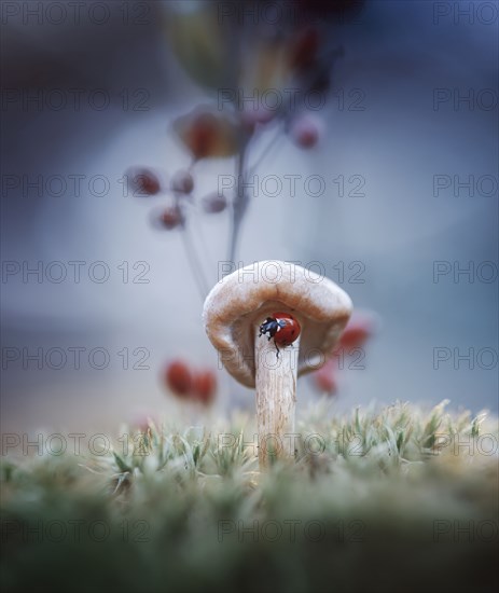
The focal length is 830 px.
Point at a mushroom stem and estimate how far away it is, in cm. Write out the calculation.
Position in the image: (275, 399)
Edge pixels: (273, 340), (275, 459)
Apparent span = sqrt((275 - 273)^2 + (459 - 340)^2) = 119 px
True span: about 2.2 cm
Depth = focal length * true span / apparent span = 830 * 2.2 / 119 = 15.3 cm
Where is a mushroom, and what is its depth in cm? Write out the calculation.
Position in the image: (261, 350)
Edge pixels: (263, 467), (276, 260)
Apparent span = sqrt((276 - 263)^2 + (467 - 260)^2) = 207 px
True span: about 3.7 cm
Depth = focal length * true span / apparent span = 830 * 3.7 / 207 = 14.8 cm
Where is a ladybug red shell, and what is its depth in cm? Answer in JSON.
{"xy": [280, 329], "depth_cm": 14.5}
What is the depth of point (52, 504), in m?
0.10
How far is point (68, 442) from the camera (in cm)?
14.0
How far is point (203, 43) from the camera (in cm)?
17.1
